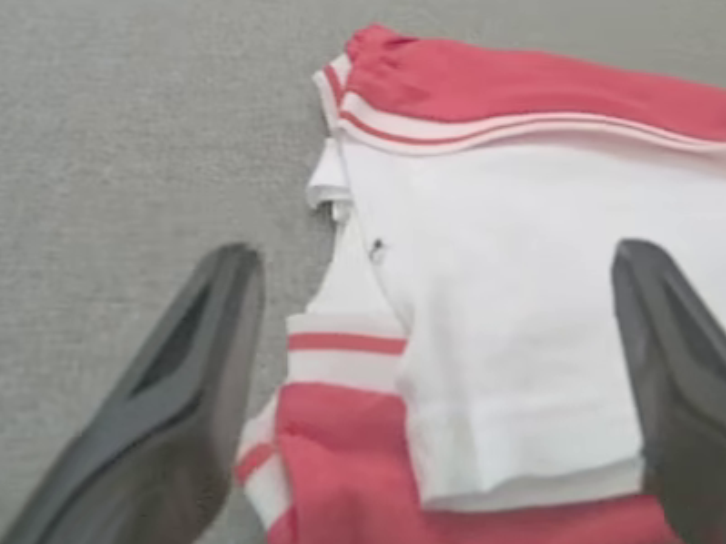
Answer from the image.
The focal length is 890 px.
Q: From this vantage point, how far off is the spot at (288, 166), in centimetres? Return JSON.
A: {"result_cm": 26.6}
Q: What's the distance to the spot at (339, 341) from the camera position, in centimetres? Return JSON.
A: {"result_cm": 20.0}
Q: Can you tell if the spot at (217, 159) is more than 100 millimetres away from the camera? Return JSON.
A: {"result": true}
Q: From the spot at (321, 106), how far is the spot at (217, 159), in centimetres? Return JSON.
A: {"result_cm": 4.4}
